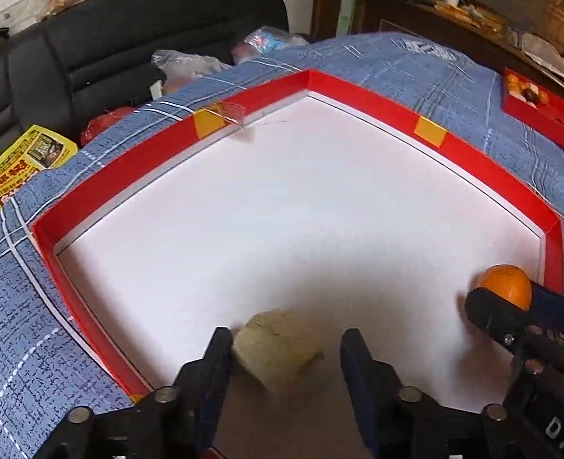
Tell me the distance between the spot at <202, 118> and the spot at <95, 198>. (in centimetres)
9cm.
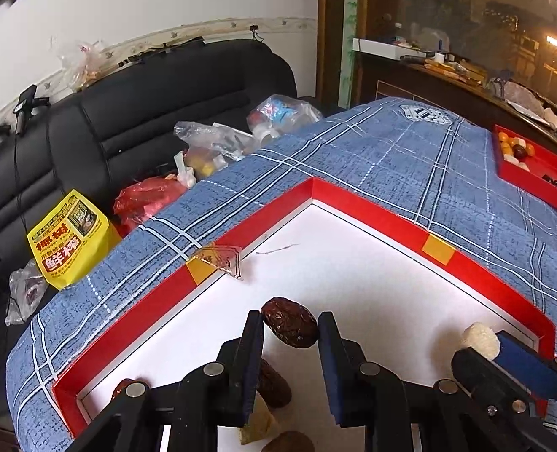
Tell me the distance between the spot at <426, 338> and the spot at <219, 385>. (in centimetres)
14cm.
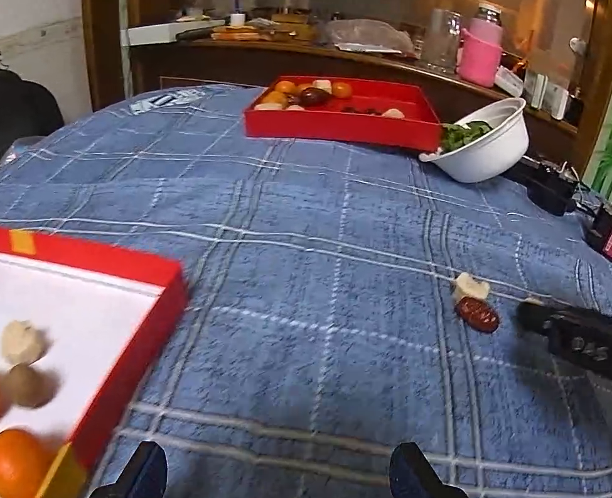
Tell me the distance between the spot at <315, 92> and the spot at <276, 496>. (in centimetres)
55cm.
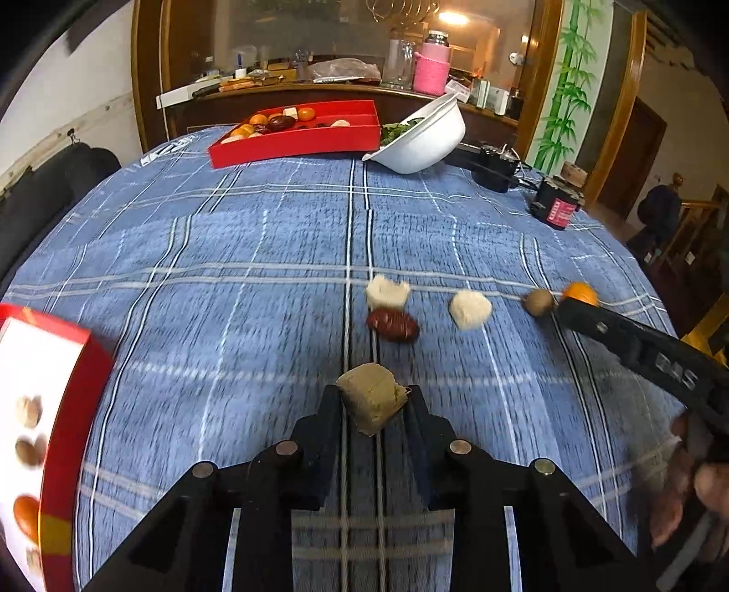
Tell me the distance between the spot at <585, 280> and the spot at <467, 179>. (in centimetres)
20cm.
